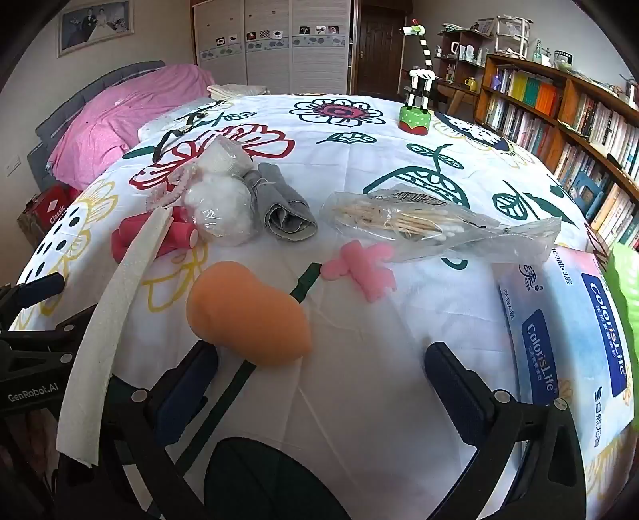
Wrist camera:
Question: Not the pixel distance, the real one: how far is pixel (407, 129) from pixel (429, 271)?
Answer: Approx. 245 mm.

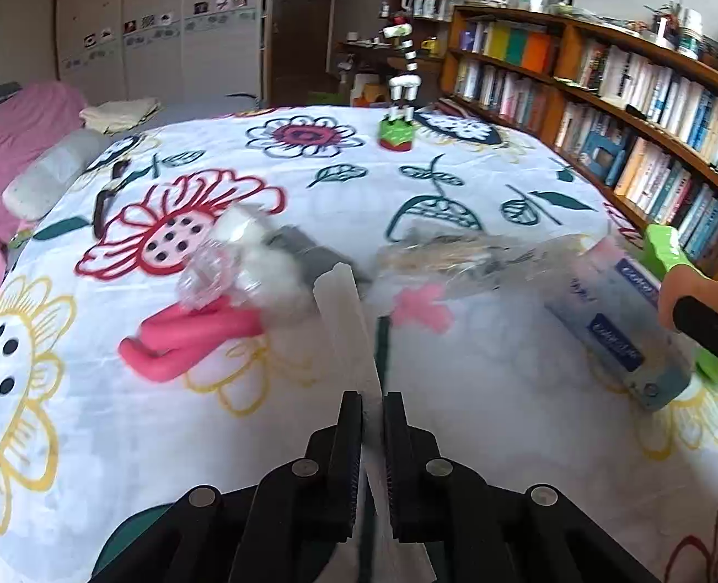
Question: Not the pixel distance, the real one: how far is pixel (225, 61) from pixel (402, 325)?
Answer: Approx. 3579 mm.

